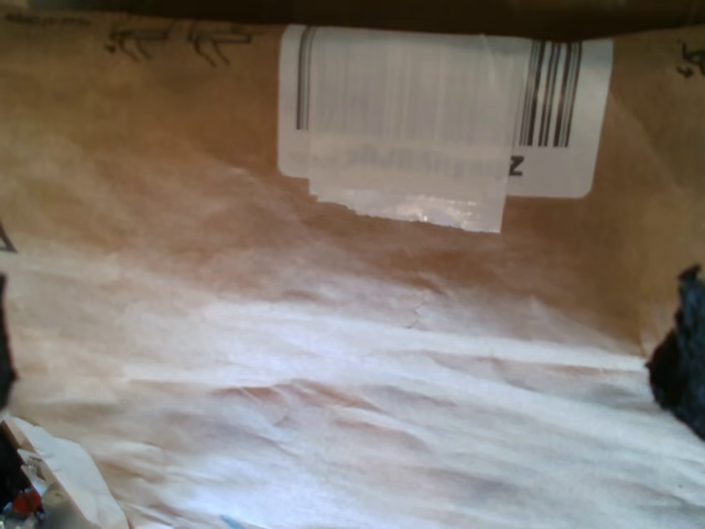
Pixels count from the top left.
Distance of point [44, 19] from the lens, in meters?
0.18 m
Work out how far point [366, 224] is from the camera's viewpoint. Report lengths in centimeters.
17 cm
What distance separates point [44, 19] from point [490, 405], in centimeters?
18 cm
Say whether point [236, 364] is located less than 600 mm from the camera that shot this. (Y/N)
Y
